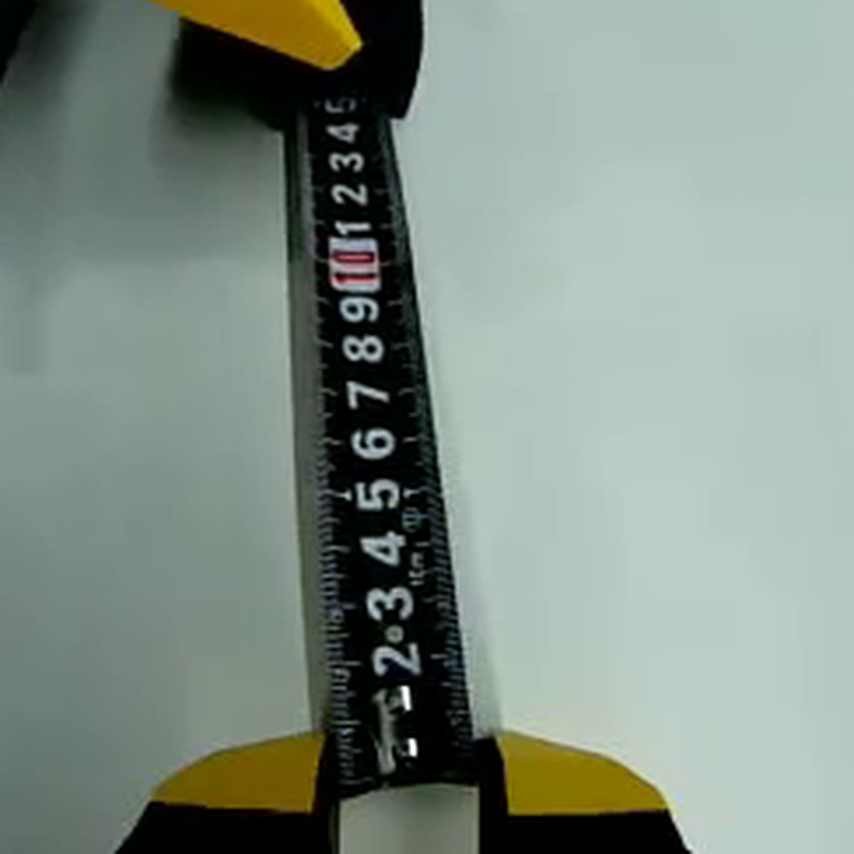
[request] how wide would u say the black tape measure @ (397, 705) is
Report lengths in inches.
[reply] 0.9 in.
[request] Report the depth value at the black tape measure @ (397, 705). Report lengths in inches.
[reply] 4.3 in.
